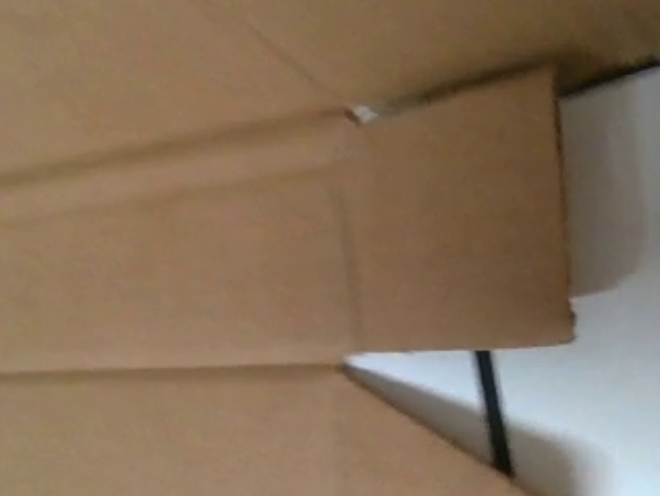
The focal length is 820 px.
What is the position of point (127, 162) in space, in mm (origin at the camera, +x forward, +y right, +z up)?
(199, -47, 19)

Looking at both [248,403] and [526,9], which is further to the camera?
[248,403]

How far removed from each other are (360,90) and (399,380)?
56 mm

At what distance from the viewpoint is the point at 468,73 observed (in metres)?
0.147

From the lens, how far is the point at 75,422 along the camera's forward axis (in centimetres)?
20.6

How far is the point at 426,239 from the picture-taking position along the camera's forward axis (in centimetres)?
15.5

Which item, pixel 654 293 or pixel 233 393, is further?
pixel 233 393

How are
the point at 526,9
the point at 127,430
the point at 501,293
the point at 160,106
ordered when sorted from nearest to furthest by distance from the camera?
the point at 526,9 → the point at 501,293 → the point at 160,106 → the point at 127,430

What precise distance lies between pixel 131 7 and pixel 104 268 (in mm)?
84

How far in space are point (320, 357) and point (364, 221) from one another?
2.9cm

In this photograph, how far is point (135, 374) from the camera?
0.643ft

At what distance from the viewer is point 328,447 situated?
0.165 meters

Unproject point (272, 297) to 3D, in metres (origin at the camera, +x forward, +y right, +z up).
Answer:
(0.175, -0.012, -0.011)

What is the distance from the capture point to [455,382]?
0.150m

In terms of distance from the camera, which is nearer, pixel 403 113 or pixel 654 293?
pixel 654 293

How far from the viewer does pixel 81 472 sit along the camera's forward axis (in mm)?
205

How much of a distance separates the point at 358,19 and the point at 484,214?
41mm

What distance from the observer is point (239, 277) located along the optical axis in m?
0.180

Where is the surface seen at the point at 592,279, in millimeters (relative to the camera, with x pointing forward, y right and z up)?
(137, 45, -5)

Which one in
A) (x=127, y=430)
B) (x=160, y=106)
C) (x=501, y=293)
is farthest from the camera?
(x=127, y=430)

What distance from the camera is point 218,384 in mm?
182

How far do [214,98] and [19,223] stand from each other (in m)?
0.083
